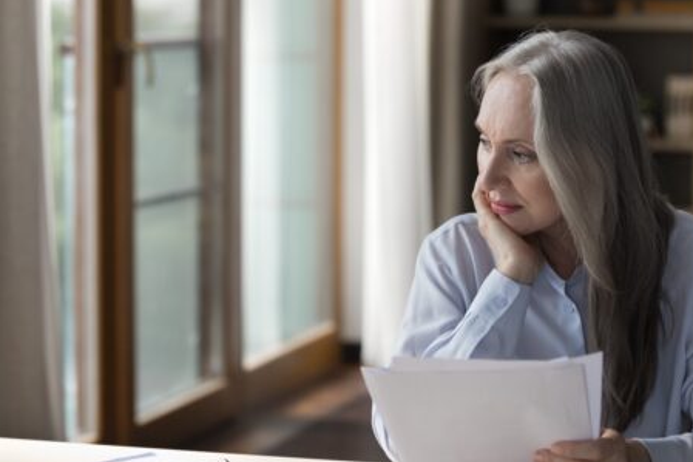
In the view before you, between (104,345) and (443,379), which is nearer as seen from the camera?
(443,379)

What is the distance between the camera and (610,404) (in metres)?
3.21

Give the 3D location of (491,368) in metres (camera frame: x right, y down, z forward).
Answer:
(0.16, 0.15, 2.58)

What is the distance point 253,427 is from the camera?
7.48 metres

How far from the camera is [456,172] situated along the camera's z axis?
879 centimetres

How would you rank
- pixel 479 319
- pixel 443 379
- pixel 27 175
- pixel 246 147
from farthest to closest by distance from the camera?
pixel 246 147 → pixel 27 175 → pixel 479 319 → pixel 443 379

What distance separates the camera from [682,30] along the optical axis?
914 centimetres

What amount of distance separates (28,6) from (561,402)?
2608 millimetres

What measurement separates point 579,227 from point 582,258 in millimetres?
103

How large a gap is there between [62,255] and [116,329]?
39cm

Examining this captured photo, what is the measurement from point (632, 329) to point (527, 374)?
2.18 feet

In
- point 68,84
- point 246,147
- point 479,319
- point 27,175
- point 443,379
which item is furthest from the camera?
point 246,147

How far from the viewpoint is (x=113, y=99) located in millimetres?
6321

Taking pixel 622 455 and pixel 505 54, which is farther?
pixel 505 54

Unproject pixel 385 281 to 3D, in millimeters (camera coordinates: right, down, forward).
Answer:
(139, 183, 8492)

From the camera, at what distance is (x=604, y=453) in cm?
267

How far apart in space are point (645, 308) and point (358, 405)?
16.1ft

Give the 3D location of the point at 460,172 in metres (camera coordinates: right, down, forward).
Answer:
(0.43, -0.22, 8.88)

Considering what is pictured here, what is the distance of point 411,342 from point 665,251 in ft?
1.23

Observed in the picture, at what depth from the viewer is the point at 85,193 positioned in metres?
6.23

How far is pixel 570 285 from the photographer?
331 centimetres

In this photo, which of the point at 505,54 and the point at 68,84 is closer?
the point at 505,54

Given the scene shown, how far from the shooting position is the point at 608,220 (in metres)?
3.17
